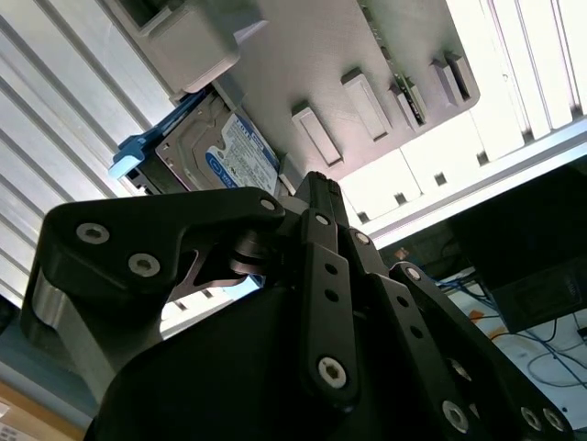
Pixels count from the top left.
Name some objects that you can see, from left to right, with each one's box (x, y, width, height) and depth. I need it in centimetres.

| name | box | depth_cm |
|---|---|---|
| gray plastic computer fixture | [100, 0, 379, 182] | 28.7 |
| blue cable | [432, 279, 65, 32] | 121.2 |

